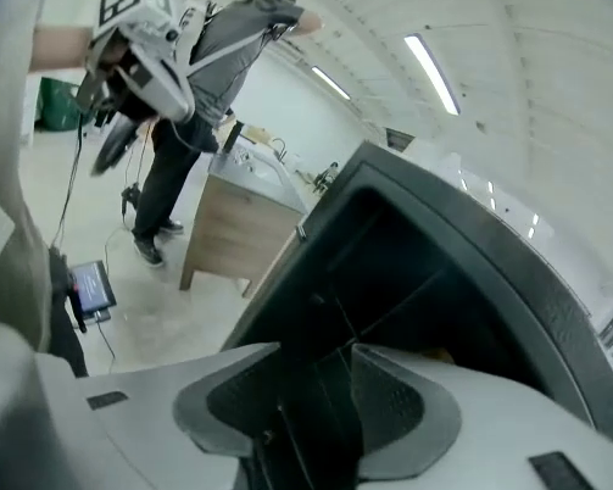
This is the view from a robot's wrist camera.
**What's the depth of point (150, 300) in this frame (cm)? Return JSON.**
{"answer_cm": 84.9}

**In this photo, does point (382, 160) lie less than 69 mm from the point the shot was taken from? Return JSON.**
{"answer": false}

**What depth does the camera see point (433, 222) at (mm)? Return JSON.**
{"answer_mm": 96}

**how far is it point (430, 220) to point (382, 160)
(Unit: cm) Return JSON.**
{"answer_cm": 6.8}

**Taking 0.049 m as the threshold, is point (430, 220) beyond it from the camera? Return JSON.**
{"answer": true}

